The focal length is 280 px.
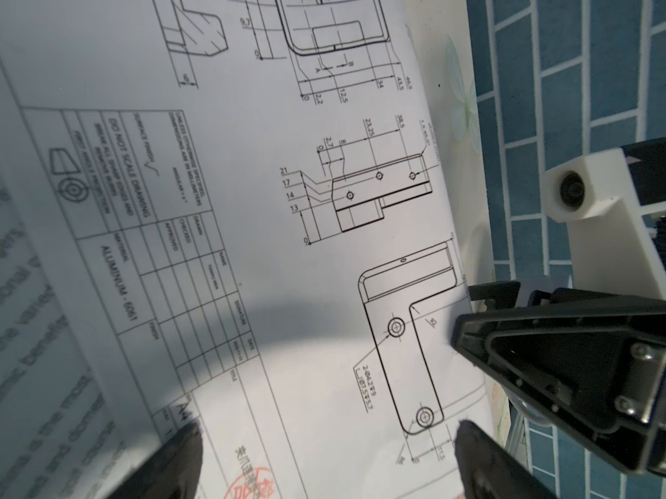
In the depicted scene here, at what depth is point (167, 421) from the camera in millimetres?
85

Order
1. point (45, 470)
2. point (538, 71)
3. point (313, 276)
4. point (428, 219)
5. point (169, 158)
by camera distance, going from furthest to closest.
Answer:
1. point (538, 71)
2. point (428, 219)
3. point (313, 276)
4. point (169, 158)
5. point (45, 470)

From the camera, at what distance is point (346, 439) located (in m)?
0.126

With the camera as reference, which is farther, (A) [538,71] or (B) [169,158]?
(A) [538,71]

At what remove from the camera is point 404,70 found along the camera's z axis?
0.141 meters

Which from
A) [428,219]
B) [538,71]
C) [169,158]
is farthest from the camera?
[538,71]

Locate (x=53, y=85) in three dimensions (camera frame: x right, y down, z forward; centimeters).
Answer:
(-7.4, -4.0, 7.5)

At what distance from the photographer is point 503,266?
1.432 feet

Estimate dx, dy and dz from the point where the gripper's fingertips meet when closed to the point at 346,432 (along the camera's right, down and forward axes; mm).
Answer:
(9, 23, 35)

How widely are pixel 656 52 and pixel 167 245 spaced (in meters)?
0.444

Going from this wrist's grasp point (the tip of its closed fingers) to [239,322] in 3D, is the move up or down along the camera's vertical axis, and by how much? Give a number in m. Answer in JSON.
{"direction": "up", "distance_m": 0.031}

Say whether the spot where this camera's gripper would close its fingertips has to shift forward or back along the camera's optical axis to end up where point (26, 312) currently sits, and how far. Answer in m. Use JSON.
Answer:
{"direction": "back", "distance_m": 0.024}

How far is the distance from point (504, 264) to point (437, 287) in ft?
1.180

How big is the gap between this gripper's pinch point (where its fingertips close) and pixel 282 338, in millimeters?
37

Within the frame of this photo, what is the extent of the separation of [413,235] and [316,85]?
0.255 feet

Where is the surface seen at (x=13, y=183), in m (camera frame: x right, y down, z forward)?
(-0.079, -0.015, 0.068)

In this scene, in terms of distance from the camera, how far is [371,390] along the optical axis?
13.1 cm

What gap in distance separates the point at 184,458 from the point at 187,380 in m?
0.022

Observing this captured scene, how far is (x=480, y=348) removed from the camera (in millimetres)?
147

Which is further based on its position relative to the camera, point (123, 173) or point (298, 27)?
point (298, 27)

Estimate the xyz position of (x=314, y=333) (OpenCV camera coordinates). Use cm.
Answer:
(-0.9, 3.5, 12.0)

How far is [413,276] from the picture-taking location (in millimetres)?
140

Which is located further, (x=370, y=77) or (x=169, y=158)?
(x=370, y=77)

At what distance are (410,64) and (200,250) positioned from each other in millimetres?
127

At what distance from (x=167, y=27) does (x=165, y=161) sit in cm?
4.0

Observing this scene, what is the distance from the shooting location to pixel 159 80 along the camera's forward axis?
0.302 ft

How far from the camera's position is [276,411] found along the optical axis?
4.33 inches
